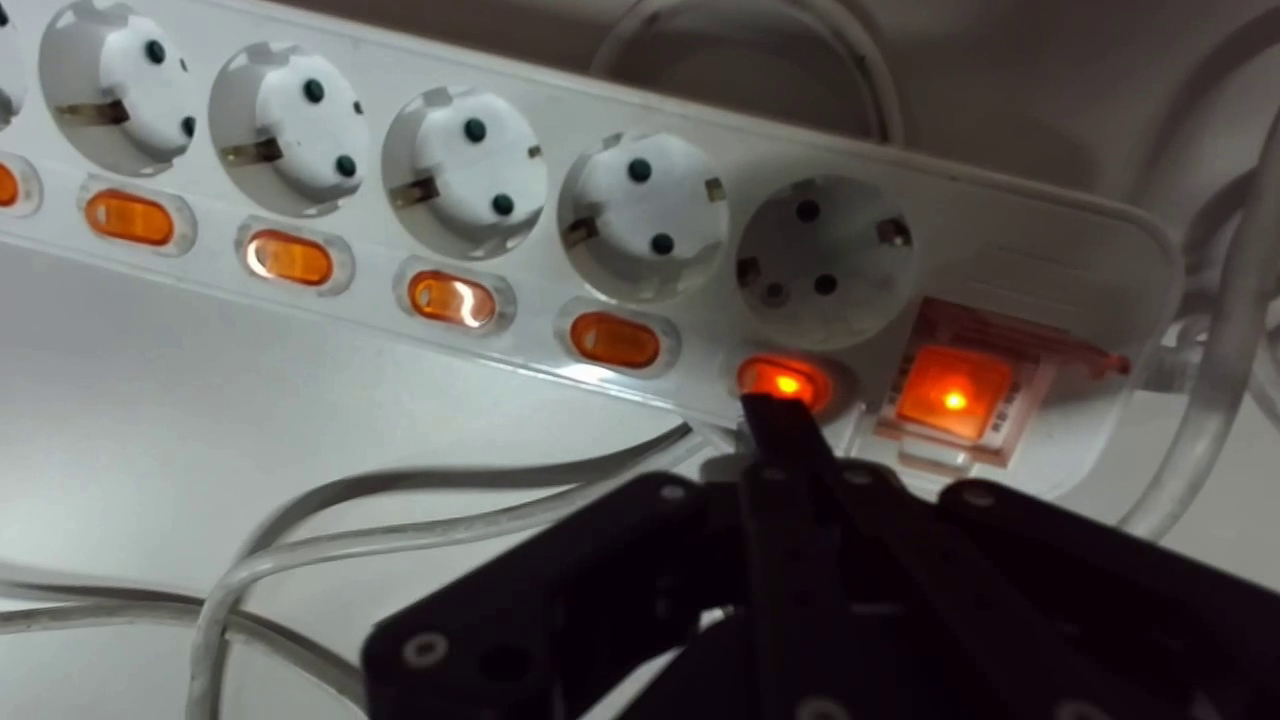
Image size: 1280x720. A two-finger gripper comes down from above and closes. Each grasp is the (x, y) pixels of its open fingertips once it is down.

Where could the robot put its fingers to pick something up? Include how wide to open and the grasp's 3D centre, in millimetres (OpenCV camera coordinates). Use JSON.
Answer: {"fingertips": [[304, 498], [371, 578]], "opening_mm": 37, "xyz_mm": [-107, 62, 257]}

